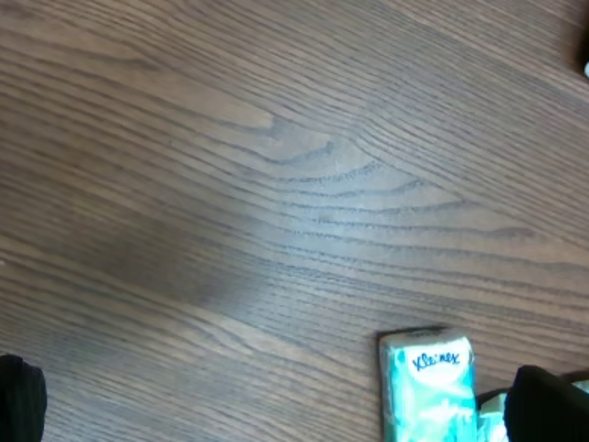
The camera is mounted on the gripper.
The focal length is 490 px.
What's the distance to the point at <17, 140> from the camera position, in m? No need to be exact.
I'd estimate 0.27 m.
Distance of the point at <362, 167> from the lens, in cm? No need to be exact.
I'd estimate 30 cm.
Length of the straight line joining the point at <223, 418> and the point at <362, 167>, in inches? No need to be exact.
Around 7 in.
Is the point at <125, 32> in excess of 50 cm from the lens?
No
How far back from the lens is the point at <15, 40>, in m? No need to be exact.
That's 0.26 m.
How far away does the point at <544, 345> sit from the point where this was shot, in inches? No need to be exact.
About 13 in.
